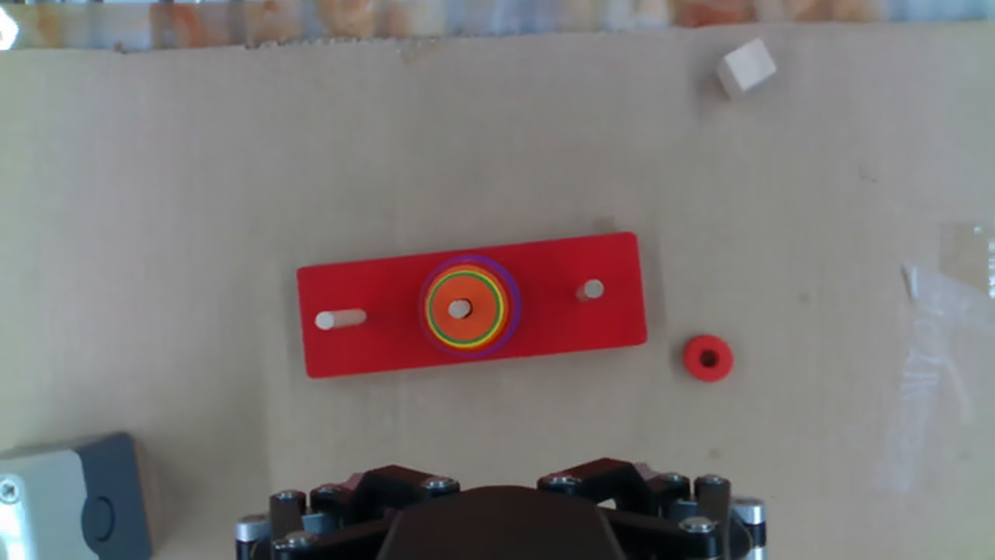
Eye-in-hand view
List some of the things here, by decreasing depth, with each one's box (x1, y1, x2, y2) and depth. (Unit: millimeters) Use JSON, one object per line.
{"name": "red ring", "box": [683, 336, 734, 383], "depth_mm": 378}
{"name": "red wooden peg board", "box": [297, 232, 647, 378], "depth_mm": 341}
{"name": "orange ring", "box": [429, 275, 501, 342], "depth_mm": 330}

